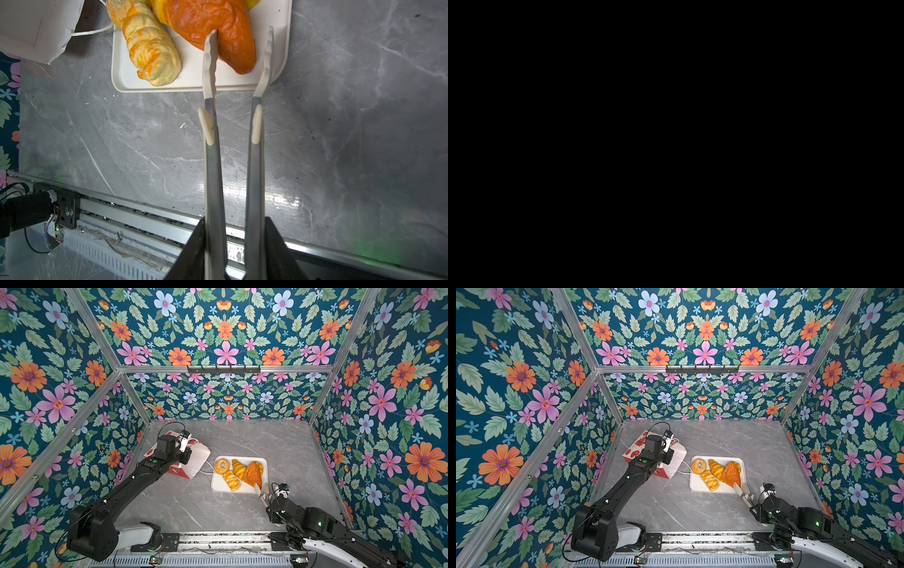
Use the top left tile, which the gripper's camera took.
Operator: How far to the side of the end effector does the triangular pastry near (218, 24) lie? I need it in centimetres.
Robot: Should be 1.4 centimetres left.
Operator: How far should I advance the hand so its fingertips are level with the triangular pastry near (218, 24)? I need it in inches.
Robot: Approx. 5.1 inches.
